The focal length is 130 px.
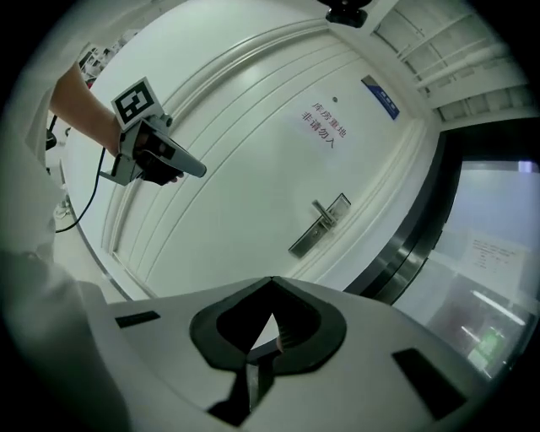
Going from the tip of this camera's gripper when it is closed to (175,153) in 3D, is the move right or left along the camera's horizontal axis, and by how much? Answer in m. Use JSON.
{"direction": "left", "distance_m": 0.135}

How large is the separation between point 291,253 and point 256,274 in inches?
7.11

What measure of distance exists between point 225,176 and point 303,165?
0.983 ft

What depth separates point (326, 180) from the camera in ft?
1.579

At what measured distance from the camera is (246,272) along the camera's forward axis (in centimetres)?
53.3

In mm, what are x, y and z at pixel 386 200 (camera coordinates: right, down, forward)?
(528, -73, 460)

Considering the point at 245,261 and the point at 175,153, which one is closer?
the point at 175,153

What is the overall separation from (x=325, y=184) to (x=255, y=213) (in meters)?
0.303

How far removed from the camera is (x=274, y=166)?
46.2cm

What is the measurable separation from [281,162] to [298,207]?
0.605 feet

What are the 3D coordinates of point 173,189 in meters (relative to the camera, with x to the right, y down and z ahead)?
(-0.402, -0.112, 0.449)

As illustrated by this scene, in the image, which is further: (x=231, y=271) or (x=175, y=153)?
(x=231, y=271)

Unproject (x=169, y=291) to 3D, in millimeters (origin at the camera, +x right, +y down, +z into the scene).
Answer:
(-560, 415, 535)

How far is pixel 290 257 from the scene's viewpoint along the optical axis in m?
0.531

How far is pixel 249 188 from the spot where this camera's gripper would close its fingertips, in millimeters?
404

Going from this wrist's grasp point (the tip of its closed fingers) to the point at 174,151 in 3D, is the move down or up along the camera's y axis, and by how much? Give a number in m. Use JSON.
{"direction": "up", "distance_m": 0.150}

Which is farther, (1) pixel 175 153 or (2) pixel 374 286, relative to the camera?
(2) pixel 374 286

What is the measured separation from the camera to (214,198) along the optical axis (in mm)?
469

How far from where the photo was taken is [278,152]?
0.452 meters

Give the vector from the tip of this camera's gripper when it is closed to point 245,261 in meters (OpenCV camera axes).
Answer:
(-0.098, 0.138, 0.416)

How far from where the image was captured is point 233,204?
1.569ft

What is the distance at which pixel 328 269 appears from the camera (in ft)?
1.646

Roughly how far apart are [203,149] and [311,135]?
42.7cm

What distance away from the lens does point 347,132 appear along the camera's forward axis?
17.53 inches

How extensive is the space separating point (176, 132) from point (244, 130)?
293 mm
